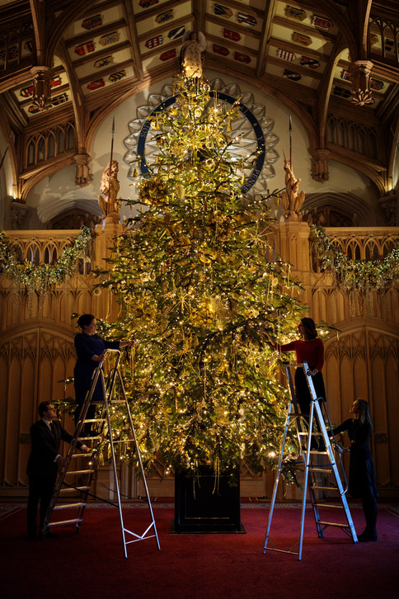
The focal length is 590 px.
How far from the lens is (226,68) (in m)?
10.8

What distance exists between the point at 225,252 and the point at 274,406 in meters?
1.54

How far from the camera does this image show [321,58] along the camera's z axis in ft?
31.3

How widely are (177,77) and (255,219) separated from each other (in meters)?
1.88

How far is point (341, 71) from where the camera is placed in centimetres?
954

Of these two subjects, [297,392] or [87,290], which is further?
[87,290]

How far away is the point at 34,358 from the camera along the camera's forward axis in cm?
818

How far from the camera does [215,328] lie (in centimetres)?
555

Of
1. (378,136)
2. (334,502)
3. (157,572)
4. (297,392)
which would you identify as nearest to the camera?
(157,572)

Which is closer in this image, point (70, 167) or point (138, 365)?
point (138, 365)

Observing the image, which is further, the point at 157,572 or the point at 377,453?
the point at 377,453

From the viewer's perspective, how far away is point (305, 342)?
5067mm

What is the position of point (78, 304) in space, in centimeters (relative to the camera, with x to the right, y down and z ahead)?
(-169, 6, 823)

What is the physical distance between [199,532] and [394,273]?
14.9 feet

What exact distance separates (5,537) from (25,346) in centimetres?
353

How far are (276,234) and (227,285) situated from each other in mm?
3055

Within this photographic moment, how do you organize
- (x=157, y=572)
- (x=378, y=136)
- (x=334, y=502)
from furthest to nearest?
(x=378, y=136)
(x=334, y=502)
(x=157, y=572)

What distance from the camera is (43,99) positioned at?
786 cm

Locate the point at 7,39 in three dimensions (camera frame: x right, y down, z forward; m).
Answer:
(-2.57, -3.48, 7.84)

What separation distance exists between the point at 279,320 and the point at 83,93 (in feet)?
22.7

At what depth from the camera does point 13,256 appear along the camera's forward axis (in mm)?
8137

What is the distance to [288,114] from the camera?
10.7m

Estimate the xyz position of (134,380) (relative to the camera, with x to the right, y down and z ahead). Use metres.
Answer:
(-0.63, 0.80, 5.78)
